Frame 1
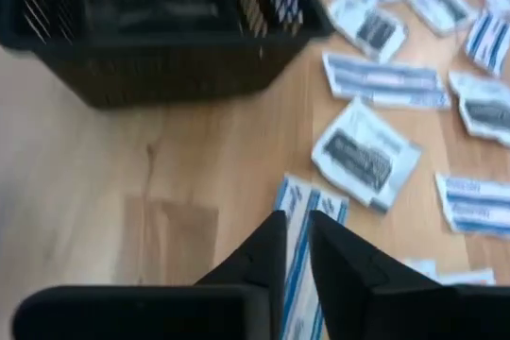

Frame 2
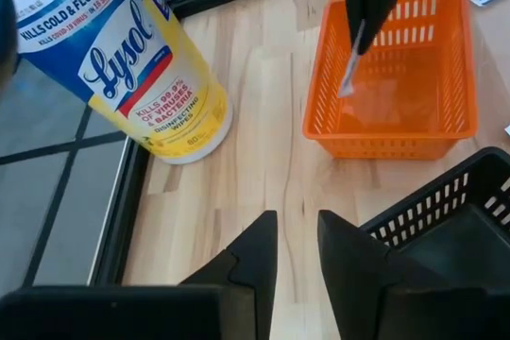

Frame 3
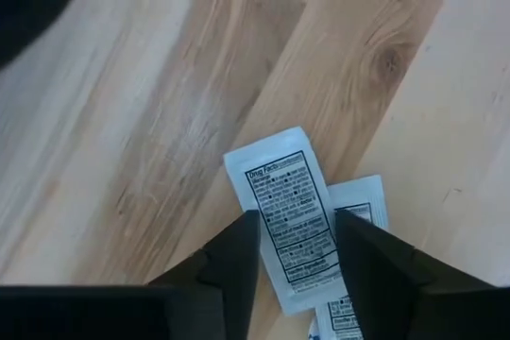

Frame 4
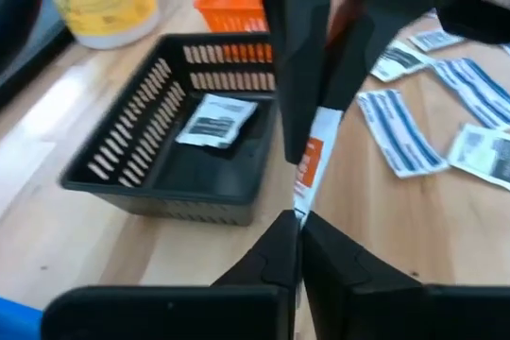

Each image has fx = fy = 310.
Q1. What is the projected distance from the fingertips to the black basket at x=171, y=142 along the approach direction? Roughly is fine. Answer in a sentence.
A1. The black basket at x=171, y=142 lies ahead of the gripper tips, along the gripper axis, by 148 mm.

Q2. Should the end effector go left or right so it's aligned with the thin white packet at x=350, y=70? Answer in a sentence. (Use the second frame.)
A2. Relative to the end effector, the thin white packet at x=350, y=70 falls on the right.

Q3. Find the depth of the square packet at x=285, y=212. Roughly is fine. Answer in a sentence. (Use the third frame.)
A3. From the look of it, the square packet at x=285, y=212 is 111 mm from the camera.

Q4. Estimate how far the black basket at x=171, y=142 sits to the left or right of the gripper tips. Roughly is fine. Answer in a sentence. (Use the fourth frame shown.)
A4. The left-right offset of the black basket at x=171, y=142 with respect to the end effector is 93 mm left.

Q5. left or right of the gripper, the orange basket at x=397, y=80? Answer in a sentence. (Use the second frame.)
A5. To bring the tool in line with the orange basket at x=397, y=80, nudge it right.

